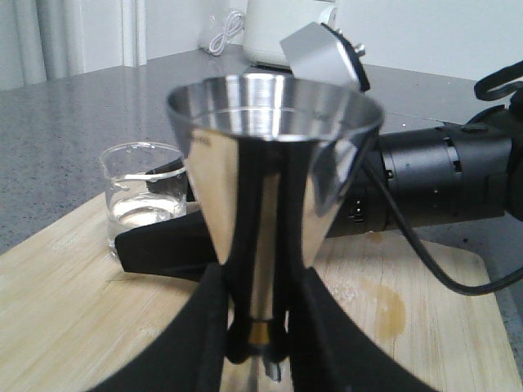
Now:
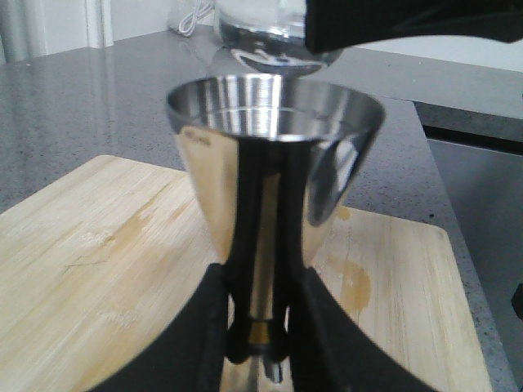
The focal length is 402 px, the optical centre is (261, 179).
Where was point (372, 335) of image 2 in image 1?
[408, 362]
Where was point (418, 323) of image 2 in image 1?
[456, 352]
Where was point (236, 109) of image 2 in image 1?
moved
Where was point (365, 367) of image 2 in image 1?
on the gripper
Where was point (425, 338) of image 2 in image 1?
[463, 368]
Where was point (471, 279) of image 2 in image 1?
[508, 308]
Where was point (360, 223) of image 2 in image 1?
[393, 246]
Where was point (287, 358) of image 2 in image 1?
on the gripper
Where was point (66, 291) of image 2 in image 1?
[108, 306]
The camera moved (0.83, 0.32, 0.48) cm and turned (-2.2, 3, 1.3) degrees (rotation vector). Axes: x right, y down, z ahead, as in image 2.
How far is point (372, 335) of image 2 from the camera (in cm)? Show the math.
In image 1: (408, 362)
Lens distortion: small
With the camera's turn undone = (408, 362) rotated by (2.2, -3, -1.3) degrees = (386, 338)
Shift in x = 386 - 372 = 14 px
Pixels from centre = 386 - 261 = 125 px
Depth = (focal length × move right - pixels from centre × move ahead) / shift = (402 × 0.83 - 125 × 0.48) / 14 = (333.66 - 60) / 14 = 273.66 / 14 = 19.5 cm
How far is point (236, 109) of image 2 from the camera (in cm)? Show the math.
In image 1: it moved, so can't triangulate
Estimated depth ≈ 11.6 cm
